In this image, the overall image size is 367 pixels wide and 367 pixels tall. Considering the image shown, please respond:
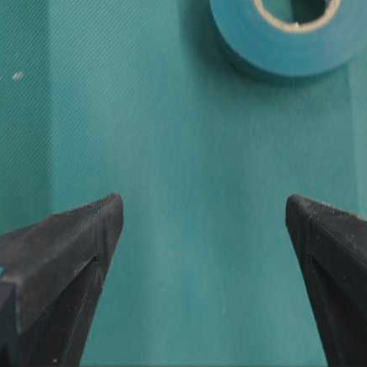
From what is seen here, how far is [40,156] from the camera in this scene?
0.755 feet

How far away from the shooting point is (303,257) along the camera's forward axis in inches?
5.73

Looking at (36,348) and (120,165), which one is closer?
(36,348)

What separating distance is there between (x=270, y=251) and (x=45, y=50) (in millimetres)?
131

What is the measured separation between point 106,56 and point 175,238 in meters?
0.085

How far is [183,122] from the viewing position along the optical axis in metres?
0.232

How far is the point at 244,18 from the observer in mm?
221

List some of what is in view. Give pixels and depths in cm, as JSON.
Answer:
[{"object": "teal roll", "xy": [296, 38], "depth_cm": 22.0}]

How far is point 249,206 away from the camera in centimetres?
22.8

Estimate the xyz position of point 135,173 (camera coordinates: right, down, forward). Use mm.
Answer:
(-21, -4, 230)

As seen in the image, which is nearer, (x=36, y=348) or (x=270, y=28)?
(x=36, y=348)

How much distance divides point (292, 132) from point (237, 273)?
0.213ft

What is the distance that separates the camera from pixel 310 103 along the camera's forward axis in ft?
0.764

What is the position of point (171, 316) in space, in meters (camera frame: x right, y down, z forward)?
(-0.005, 0.056, 0.224)

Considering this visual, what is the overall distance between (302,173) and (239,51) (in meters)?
0.058

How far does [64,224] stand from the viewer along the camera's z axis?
0.130 meters

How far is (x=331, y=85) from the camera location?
0.233 metres
